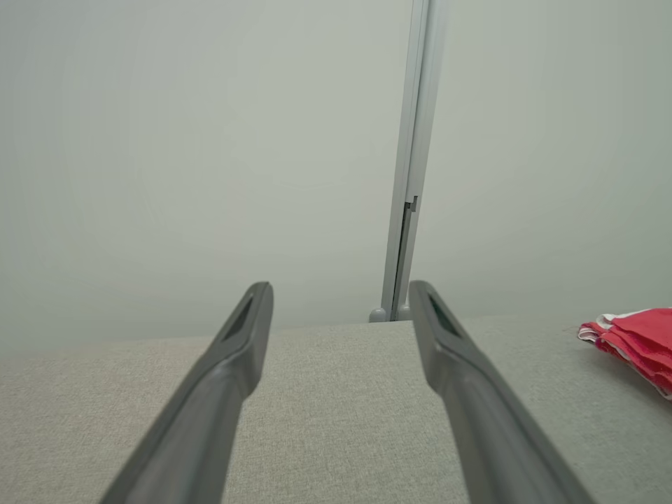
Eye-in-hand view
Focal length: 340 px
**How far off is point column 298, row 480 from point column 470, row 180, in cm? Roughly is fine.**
Best guess: 70 cm.

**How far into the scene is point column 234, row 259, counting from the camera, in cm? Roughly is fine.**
I'd say 71 cm.

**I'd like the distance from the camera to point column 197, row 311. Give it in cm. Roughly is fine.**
It's about 72 cm away.

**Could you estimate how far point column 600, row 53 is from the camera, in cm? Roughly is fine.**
About 74 cm from the camera.

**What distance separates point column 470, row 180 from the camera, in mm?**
That's 770 mm.

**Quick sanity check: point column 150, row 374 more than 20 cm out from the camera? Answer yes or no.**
yes

